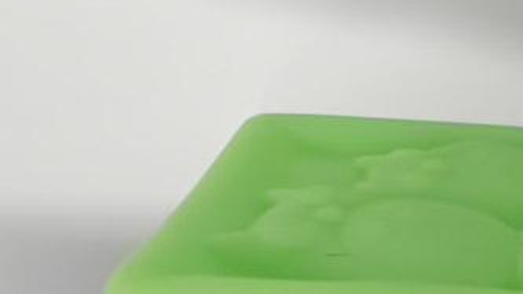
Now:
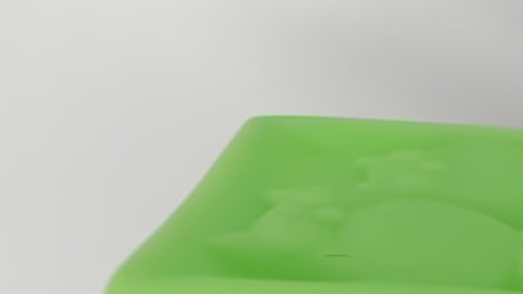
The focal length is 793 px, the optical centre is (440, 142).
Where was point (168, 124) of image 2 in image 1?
out of view
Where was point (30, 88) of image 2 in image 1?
out of view
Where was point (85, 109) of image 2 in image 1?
out of view
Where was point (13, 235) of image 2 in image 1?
out of view
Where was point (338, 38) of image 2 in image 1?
out of view
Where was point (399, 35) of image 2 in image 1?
out of view
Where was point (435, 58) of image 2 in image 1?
out of view
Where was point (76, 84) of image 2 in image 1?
out of view
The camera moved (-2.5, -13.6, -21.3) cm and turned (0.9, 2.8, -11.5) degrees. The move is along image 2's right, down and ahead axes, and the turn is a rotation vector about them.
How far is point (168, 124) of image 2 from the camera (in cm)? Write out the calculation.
Same point in image 1: out of view, so can't triangulate
Depth by eye ≈ 28.4 cm
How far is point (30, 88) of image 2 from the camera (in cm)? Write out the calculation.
Same point in image 1: out of view, so can't triangulate
Depth by eye ≈ 28.1 cm
